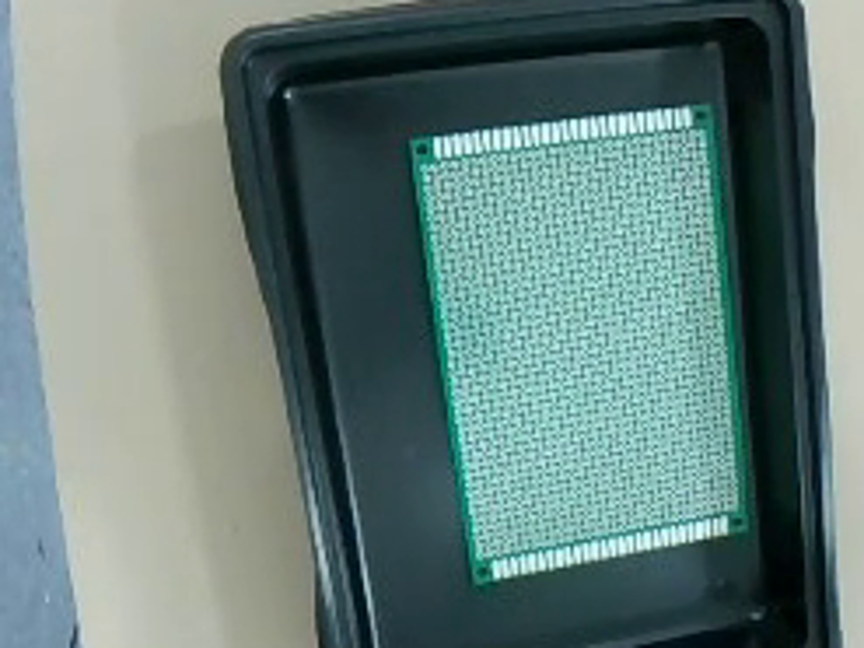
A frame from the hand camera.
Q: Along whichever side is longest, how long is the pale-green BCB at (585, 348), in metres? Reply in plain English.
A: close to 0.119 metres
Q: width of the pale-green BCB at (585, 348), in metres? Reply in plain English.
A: I'd put it at 0.080 metres.
